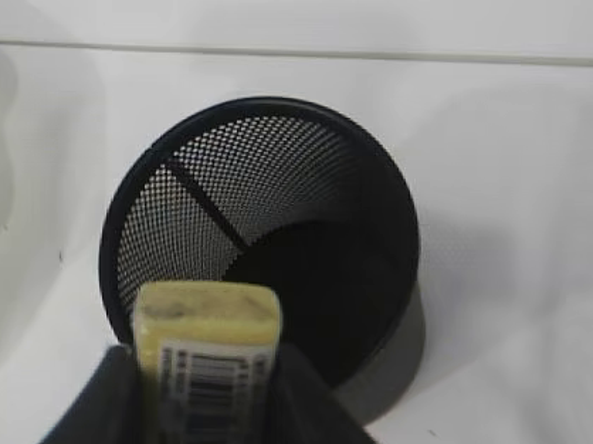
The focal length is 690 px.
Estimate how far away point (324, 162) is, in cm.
21.2
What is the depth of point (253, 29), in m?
0.32
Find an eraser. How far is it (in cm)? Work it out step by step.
Location: (207, 382)
Opposite edges: (145, 385), (267, 385)
Size in pixels = 267 - 145 = 122 px
Actual size ~ 1.8 cm
Distance = focal length * actual size / size in pixels = 690 * 1.8 / 122 = 10.2 cm
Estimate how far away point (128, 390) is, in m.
0.10
